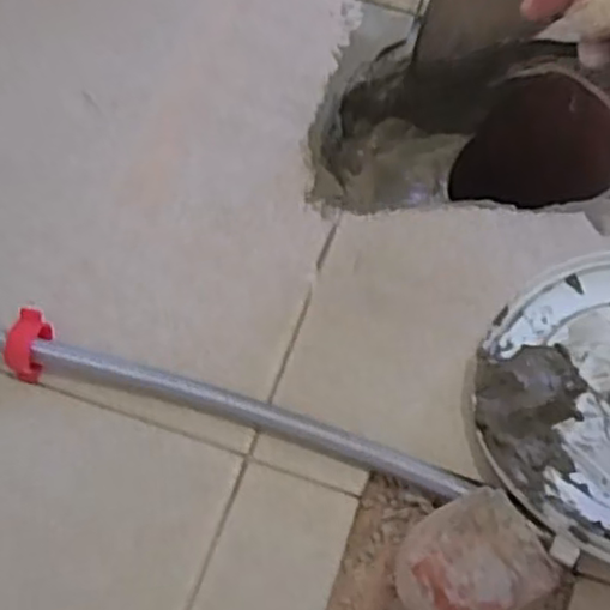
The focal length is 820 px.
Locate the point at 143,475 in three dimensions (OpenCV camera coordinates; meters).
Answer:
(-0.080, 0.085, 0.408)

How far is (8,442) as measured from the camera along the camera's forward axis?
0.412 m

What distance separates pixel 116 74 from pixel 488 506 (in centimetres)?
33.5

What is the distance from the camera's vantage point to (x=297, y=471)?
1.337ft

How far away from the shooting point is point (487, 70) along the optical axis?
519mm

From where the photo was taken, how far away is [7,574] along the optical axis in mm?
383

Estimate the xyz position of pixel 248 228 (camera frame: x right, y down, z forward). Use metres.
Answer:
(-0.032, -0.043, 0.464)

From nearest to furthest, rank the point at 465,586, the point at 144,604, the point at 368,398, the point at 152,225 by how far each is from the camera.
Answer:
the point at 465,586, the point at 144,604, the point at 368,398, the point at 152,225

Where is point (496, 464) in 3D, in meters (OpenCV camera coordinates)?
(0.090, 0.075, 0.384)

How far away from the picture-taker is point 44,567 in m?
0.385

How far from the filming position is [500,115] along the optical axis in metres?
0.564

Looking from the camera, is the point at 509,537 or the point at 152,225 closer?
the point at 509,537

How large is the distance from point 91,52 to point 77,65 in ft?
0.041

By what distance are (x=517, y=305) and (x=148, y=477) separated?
0.686 feet

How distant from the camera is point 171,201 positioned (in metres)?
0.470

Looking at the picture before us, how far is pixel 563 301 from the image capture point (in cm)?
43.3

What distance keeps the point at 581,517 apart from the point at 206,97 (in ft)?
1.026

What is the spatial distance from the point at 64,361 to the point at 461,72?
0.974 ft

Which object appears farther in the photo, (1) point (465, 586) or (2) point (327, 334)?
(2) point (327, 334)

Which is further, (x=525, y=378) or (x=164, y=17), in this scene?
(x=164, y=17)

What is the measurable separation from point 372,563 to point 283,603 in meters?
0.046

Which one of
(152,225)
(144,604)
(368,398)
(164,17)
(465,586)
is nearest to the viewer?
(465,586)

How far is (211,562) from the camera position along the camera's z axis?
0.387 meters
